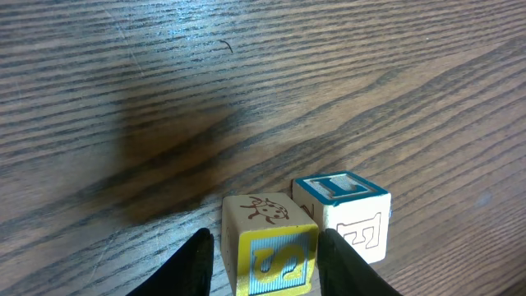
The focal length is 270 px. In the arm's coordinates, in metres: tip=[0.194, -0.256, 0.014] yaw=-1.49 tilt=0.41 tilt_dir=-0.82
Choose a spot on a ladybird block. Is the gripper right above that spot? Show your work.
Ladybird block: at (269, 230)
Where the gripper would land: (261, 243)
Gap right in the image ≈ 0.001 m
Gap up in the image ≈ 0.008 m
Image right, in the arm's axes = (cos(yaw), sin(yaw)) = (cos(-1.49), sin(-1.49)) = (0.081, -0.997)
Image up, in the arm's axes = (-sin(yaw), cos(yaw)) = (0.997, 0.081)
Move = gap right × image right + gap up × image up = 0.001 × (0.081, -0.997) + 0.008 × (0.997, 0.081) = (0.008, 0.000) m
New position = tip + move = (0.194, -0.256) + (0.008, 0.000) = (0.202, -0.256) m
Length of the move = √(0.008² + 0.000²) = 0.008 m
Lined up (within 0.02 m)? 0.008 < 0.02, so yes
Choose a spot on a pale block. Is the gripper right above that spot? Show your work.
Pale block: at (346, 202)
Where the gripper would land: (261, 243)
Gap right in the image ≈ 0.031 m
Gap up in the image ≈ 0.013 m
Image right, in the arm's axes = (cos(yaw), sin(yaw)) = (cos(-1.49), sin(-1.49)) = (0.081, -0.997)
Image up, in the arm's axes = (-sin(yaw), cos(yaw)) = (0.997, 0.081)
Move = gap right × image right + gap up × image up = 0.031 × (0.081, -0.997) + 0.013 × (0.997, 0.081) = (0.015, -0.030) m
New position = tip + move = (0.194, -0.256) + (0.015, -0.030) = (0.209, -0.286) m
Length of the move = √(0.015² + (-0.030)²) = 0.034 m
Lined up (within 0.02 m)? 0.034 ≥ 0.02, so no
